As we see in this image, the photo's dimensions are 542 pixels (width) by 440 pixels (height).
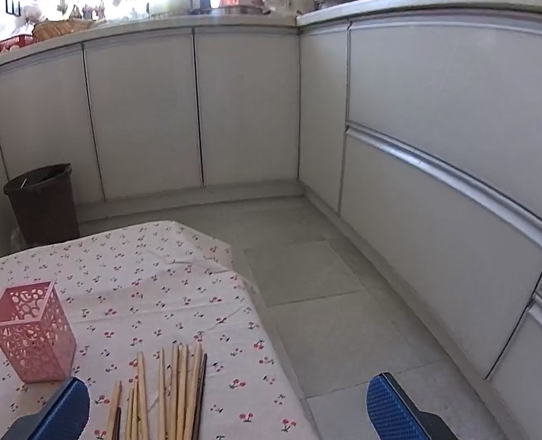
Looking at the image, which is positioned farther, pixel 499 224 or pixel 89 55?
pixel 89 55

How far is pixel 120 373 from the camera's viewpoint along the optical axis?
1.116 ft

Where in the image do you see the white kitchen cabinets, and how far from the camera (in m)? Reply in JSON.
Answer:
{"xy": [144, 109], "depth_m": 1.187}

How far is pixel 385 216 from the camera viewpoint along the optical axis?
89.2cm

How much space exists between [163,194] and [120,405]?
3.708 feet

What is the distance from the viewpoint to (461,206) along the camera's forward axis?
612mm

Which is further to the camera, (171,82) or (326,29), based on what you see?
(171,82)

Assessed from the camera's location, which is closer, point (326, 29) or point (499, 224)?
point (499, 224)

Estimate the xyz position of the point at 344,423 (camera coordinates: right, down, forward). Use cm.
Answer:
(14.7, 36.7, 55.3)

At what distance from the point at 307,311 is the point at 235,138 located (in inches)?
30.32

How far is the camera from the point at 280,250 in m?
1.12

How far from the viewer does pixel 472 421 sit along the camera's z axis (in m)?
0.53

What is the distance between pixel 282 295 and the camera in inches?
35.80

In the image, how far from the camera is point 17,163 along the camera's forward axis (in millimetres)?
1089

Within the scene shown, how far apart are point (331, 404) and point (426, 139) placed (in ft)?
1.91

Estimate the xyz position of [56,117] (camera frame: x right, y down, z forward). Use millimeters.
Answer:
(-773, -423, 1082)

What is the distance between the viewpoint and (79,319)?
0.42 meters

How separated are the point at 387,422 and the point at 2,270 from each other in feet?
2.30
